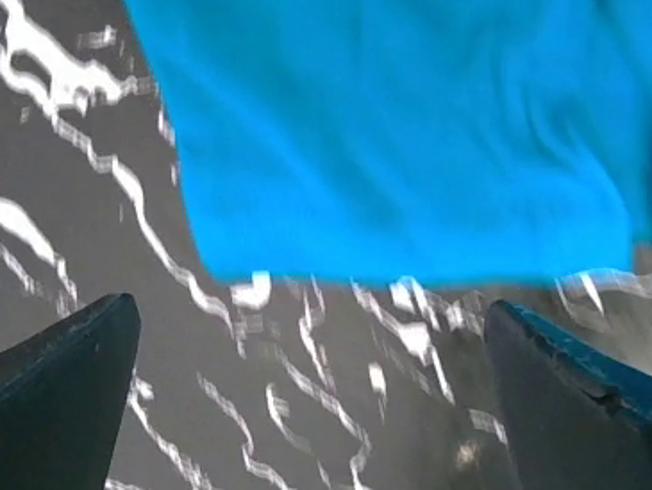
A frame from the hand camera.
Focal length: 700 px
Prompt: From this vantage point, how far off is point (333, 101), in inches? Tell me briefly.
Response: Roughly 6.8 inches.

Prompt: Looking at this photo, what's the depth of point (331, 190), in inches? Tell me briefly.
Response: About 7.3 inches from the camera.

Prompt: Can you measure point (118, 242) to point (588, 385), in inches? Tell me briefly.
Response: 6.1 inches or so.

Prompt: Is point (118, 242) or is point (179, 18) the farther one from the camera? Answer in a sentence.
Response: Point (118, 242) is more distant.

Prompt: whats closer to the camera point (588, 385) or point (227, 421)
Answer in a sentence.
Response: It looks like point (588, 385) is nearer.

Prompt: Kindly provide the distance between point (331, 190) and point (333, 101). Measure in inches. Tell me briefly.
Response: Around 1.0 inches.

Prompt: does point (45, 233) sit further than 4 inches away from the lens
(Y/N)
Response: Y.

Prompt: How far from point (227, 421) is point (45, 233), in inches? Tell me briefly.
Response: Approximately 3.5 inches.

